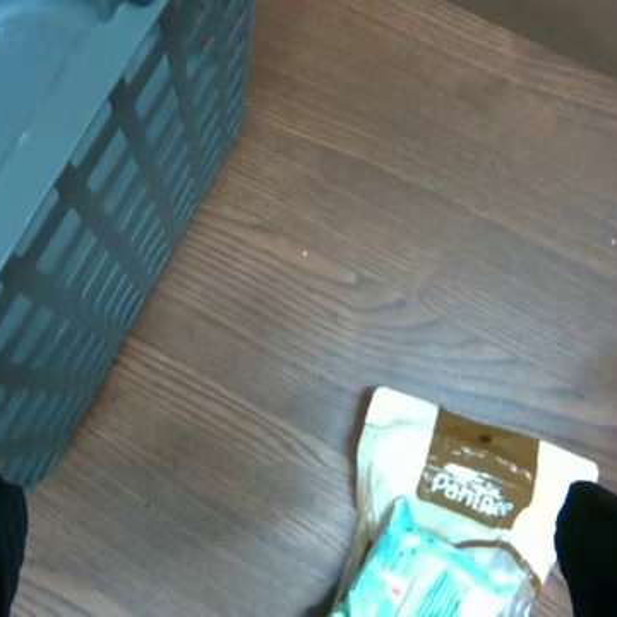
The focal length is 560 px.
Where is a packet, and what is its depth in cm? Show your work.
Pixel: (463, 482)
Edge pixels: (357, 501), (550, 565)
Size in pixels = sqrt((550 - 357)^2 + (565 - 501)^2) = 203 px
Physical size ≈ 12.6 cm
Depth = focal length * physical size / size in pixels = 560 * 12.6 / 203 = 34.8 cm
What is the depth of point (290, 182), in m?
0.44
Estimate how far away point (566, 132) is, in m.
0.45
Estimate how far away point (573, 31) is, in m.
0.45
